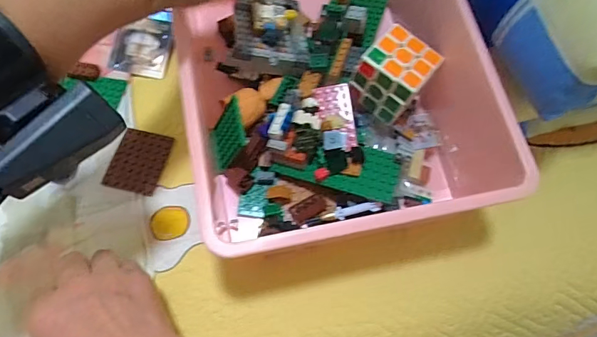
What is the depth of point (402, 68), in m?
0.366
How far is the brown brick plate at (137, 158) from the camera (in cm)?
40.5
